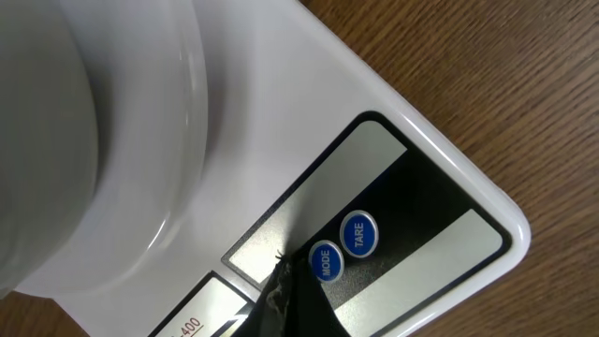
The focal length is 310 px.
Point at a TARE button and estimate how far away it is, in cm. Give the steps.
Location: (358, 233)
Opposite edges: (340, 234), (377, 234)
Size in pixels = 377 − 340 = 37 px
Real size ≈ 1.1 cm
Depth = focal length × real size ÷ size in pixels = 310 × 1.1 ÷ 37 = 9.2 cm
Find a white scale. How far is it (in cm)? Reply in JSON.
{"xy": [161, 276], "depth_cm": 10.8}
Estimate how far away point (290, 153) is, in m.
0.085
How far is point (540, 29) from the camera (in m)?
0.081
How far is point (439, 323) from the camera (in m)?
0.109
